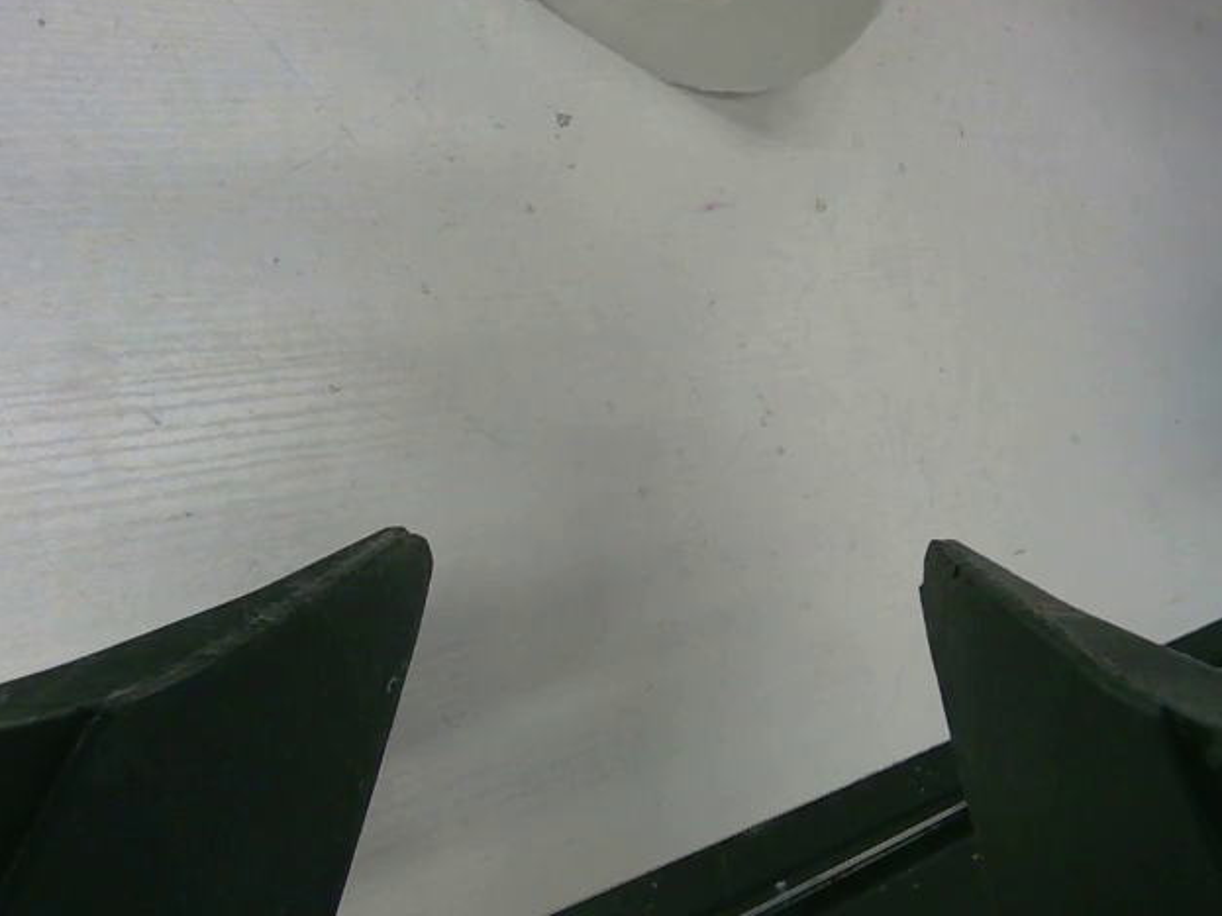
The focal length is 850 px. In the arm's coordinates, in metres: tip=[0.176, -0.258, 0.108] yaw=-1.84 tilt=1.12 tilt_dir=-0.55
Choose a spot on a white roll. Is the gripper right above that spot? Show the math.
White roll: at (718, 32)
Spot straight below the gripper: (511, 565)
Offset right in the image ≈ 0.043 m
Offset up in the image ≈ 0.153 m
Image right, in the arm's axes = (cos(yaw), sin(yaw)) = (cos(-1.84), sin(-1.84)) = (-0.266, -0.964)
Image up, in the arm's axes = (-sin(yaw), cos(yaw)) = (0.964, -0.266)
Move = offset right × image right + offset up × image up = 0.043 × (-0.266, -0.964) + 0.153 × (0.964, -0.266) = (0.136, -0.082) m
New position = tip + move = (0.176, -0.258) + (0.136, -0.082) = (0.312, -0.340) m
Length of the move = √(0.136² + (-0.082)²) = 0.159 m
Lined up (within 0.02 m)? 0.159 ≥ 0.02, so no
